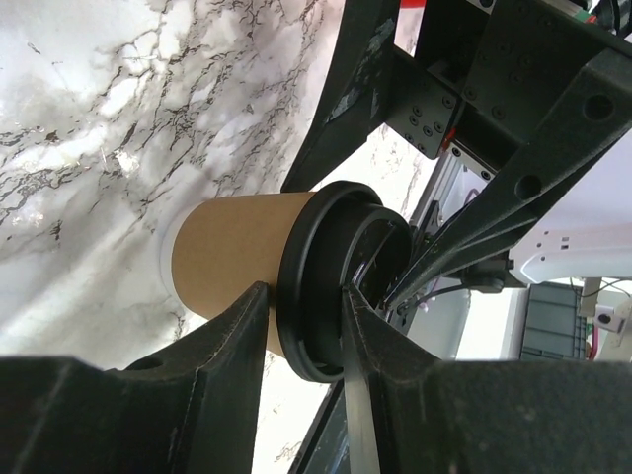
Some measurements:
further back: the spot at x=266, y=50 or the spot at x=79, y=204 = the spot at x=266, y=50
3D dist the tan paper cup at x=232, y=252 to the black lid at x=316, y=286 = 1.7 inches
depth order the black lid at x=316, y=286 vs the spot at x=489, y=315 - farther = the spot at x=489, y=315
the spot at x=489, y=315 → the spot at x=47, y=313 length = 113.6 inches
